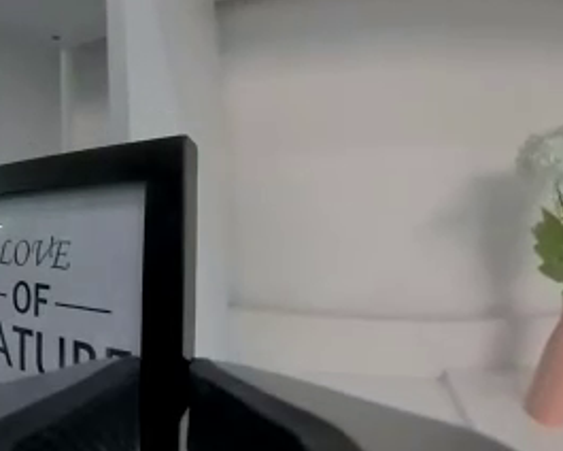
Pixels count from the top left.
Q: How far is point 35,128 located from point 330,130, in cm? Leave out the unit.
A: 41.3
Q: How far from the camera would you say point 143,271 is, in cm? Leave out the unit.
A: 10.7
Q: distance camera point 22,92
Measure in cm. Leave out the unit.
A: 32.3
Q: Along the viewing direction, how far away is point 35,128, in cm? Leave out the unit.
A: 35.5
